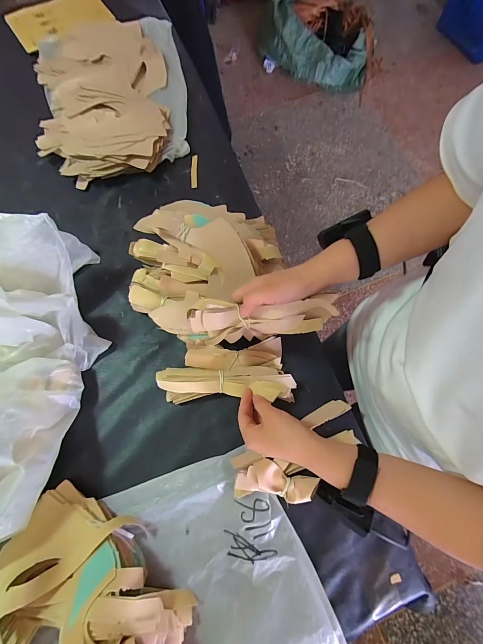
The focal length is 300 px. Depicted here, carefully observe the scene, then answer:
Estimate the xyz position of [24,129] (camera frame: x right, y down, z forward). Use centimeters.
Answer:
(-42.6, -37.6, 61.7)

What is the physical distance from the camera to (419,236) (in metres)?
0.343

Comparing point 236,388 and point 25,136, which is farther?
point 25,136

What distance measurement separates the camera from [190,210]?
0.550 metres

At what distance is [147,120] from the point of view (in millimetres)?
584

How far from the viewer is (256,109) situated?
5.449 feet

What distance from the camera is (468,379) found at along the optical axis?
0.719 feet

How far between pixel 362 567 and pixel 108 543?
13.16 inches

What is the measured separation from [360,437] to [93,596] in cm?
38.0

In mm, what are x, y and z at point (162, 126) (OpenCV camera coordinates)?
(-151, -372, 593)

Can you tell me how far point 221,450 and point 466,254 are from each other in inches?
14.48

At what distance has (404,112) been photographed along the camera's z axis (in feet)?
5.227

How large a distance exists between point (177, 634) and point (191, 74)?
0.973m

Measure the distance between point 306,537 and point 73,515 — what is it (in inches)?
12.12

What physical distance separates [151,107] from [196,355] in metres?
0.517

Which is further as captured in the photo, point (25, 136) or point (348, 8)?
point (348, 8)

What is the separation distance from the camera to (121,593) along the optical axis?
31.6 centimetres

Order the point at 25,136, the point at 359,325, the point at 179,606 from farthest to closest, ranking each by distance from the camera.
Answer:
the point at 25,136 > the point at 359,325 > the point at 179,606

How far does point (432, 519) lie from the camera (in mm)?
271

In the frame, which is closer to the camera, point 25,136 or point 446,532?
point 446,532

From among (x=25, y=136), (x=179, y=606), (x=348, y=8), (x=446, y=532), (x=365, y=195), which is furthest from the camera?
(x=348, y=8)

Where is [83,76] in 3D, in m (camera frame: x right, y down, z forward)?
(-0.322, -0.498, 0.640)

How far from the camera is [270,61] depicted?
1718 mm
